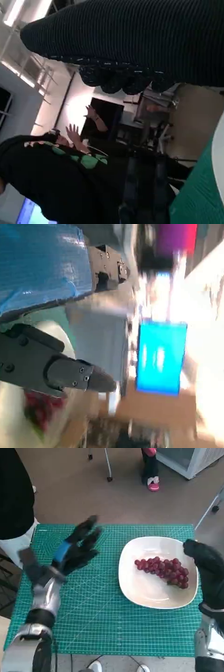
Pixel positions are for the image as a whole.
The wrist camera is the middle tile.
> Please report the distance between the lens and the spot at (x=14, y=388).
29.7 centimeters.
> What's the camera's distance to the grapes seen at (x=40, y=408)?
35.7 centimeters.
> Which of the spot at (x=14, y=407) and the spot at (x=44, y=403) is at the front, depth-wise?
The spot at (x=14, y=407).
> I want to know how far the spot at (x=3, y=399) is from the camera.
27.1 centimeters.
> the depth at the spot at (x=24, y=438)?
32.3 centimeters.
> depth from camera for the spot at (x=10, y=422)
29.0 centimeters.
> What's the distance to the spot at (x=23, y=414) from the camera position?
32.5 centimeters.
